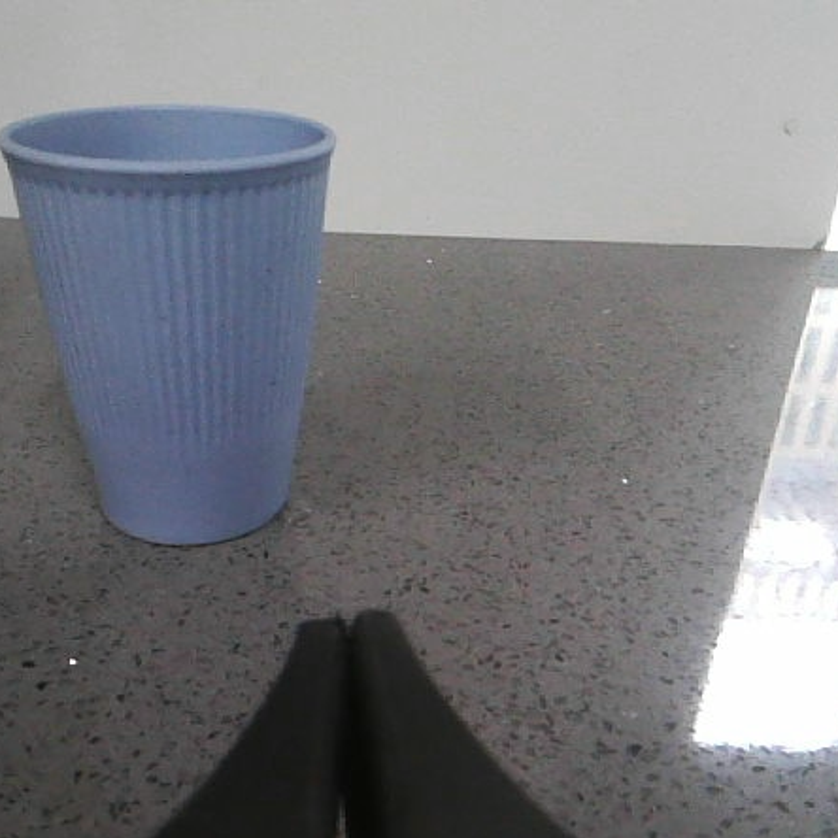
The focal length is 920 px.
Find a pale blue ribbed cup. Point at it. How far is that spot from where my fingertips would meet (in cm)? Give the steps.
Where the fingertips would meet: pixel (363, 684), depth ≈ 11.7 cm
Pale blue ribbed cup: pixel (178, 321), depth ≈ 21.8 cm
Ahead = object depth − fingertip depth = 21.8 − 11.7 = 10.1 cm
Right of the fingertips ≈ -4.3 cm
Down from the fingertips ≈ -5.8 cm
Straight-line distance = √(ahead² + right² + down²) = √(10.1² + (-4.3)² + (-5.8)²) = 12.4 cm
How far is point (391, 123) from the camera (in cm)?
52.4
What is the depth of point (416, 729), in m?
0.086
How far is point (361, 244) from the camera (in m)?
0.524
